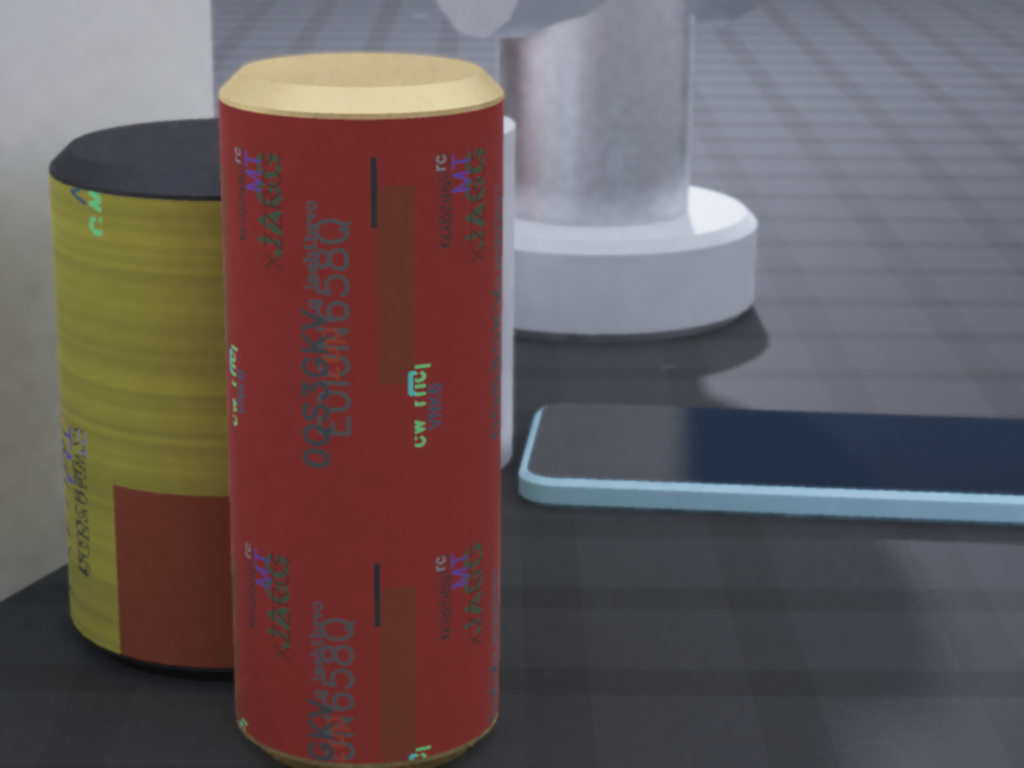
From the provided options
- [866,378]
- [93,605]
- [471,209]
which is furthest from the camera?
[866,378]

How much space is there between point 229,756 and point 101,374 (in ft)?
0.27

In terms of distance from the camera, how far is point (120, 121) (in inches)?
20.97

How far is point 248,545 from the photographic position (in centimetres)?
41.9

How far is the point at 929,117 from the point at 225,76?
0.42 meters

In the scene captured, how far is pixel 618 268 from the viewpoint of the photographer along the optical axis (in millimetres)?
725

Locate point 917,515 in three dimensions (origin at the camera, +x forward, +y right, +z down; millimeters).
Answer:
(566, 105, 34)

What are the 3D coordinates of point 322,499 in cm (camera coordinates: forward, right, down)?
(40.6, -3.5, 2.1)

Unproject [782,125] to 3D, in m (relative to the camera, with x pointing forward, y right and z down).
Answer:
(1.160, 0.143, -0.137)

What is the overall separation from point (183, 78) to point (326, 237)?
0.18 meters

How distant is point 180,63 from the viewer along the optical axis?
21.85 inches

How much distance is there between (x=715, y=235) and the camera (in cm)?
74.2

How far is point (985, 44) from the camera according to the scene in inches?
58.46

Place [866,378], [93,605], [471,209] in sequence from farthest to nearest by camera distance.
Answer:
[866,378] > [93,605] > [471,209]

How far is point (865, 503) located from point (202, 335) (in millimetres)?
202

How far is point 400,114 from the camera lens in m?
0.39

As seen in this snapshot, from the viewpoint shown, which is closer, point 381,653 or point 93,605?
point 381,653

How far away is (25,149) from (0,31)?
0.093 feet

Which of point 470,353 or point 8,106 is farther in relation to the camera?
point 8,106

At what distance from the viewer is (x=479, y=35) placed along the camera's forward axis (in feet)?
2.41

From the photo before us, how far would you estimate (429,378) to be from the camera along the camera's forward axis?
0.40 meters

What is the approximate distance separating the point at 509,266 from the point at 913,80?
2.557 feet

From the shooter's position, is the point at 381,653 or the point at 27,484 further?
the point at 27,484
